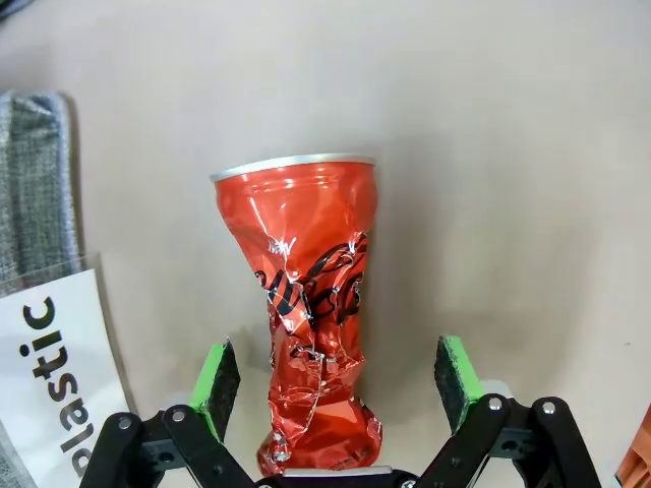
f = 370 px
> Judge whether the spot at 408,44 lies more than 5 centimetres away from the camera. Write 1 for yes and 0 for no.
1
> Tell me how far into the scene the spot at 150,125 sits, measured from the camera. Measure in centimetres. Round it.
14
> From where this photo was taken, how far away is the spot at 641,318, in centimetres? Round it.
14
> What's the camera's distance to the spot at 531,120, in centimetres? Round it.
13
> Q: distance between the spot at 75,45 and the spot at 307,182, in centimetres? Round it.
15
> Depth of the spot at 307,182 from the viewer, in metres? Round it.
0.09
